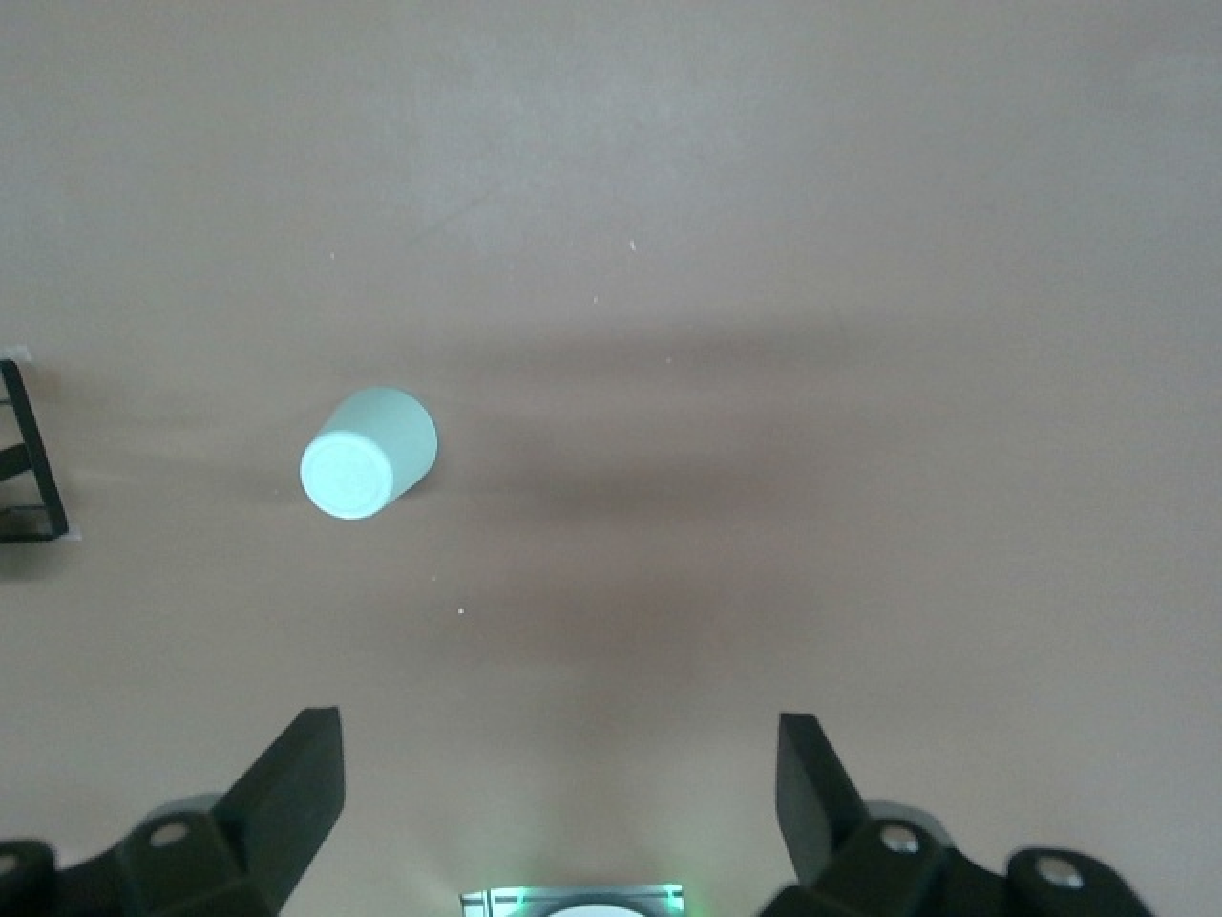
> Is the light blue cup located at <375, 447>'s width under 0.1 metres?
yes
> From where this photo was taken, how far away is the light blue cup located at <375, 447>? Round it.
It's roughly 17 inches from the lens.
